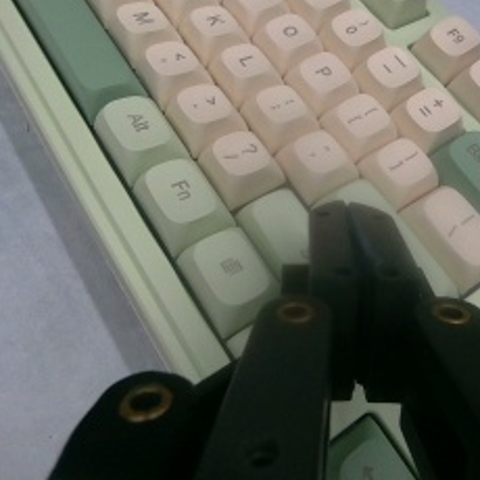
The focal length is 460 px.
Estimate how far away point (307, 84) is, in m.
0.135
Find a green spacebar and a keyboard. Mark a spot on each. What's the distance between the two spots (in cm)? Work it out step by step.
Green spacebar: at (97, 76), depth ≈ 12.3 cm
Keyboard: at (238, 101), depth ≈ 13.0 cm
Offset in the image plane ≈ 3.8 cm
Depth offset = 13.0 - 12.3 = 0.7 cm
Straight-line distance = √(offset in the image plane² + depth offset²) = √(3.8² + 0.7²) = 3.9 cm
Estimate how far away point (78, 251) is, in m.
0.127
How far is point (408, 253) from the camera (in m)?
0.083
